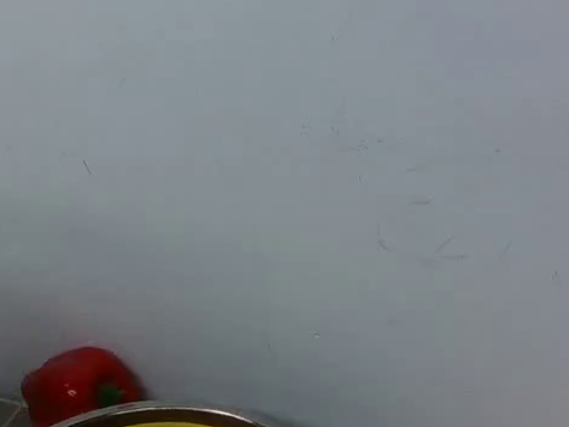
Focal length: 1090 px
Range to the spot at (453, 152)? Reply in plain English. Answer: From where the picture was taken, the spot at (453, 152) is about 683 millimeters away.
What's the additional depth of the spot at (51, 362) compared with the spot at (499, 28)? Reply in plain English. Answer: The depth gap between the spot at (499, 28) and the farther spot at (51, 362) is 245 millimeters.
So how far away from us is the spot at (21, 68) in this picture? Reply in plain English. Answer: As far as I can tell, the spot at (21, 68) is 764 millimeters from the camera.
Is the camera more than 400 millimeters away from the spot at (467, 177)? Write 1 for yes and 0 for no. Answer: 1
